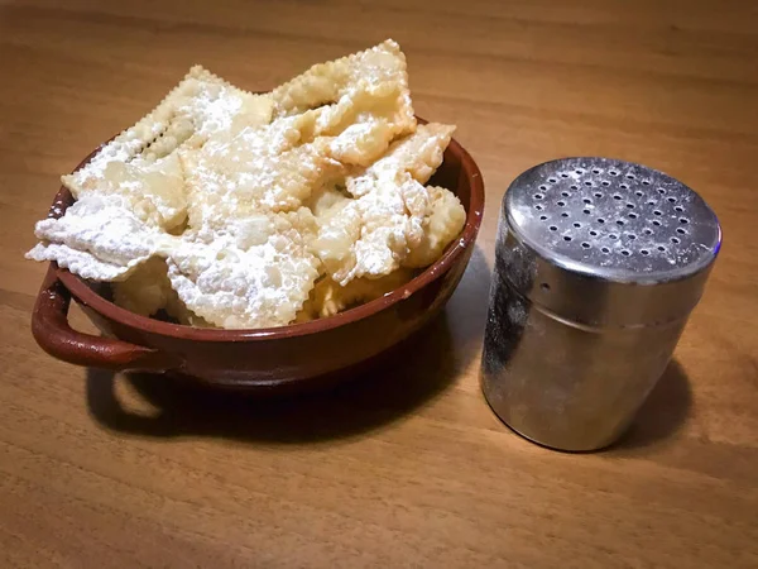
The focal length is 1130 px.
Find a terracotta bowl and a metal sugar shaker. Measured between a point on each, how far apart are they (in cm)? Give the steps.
Terracotta bowl: at (267, 345), depth: about 35.7 cm
Metal sugar shaker: at (590, 295), depth: about 34.0 cm
Difference in the image plane: about 10.0 cm
Depth difference = 35.7 - 34.0 = 1.7 cm
Total distance = sqrt(difference in the image plane^2 + depth difference^2) = sqrt(10.0^2 + 1.7^2) = 10.1 cm
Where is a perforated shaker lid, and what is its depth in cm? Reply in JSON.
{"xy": [613, 239], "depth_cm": 34.8}
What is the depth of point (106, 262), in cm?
37.6
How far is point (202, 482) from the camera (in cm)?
37.6
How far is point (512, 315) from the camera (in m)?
0.370
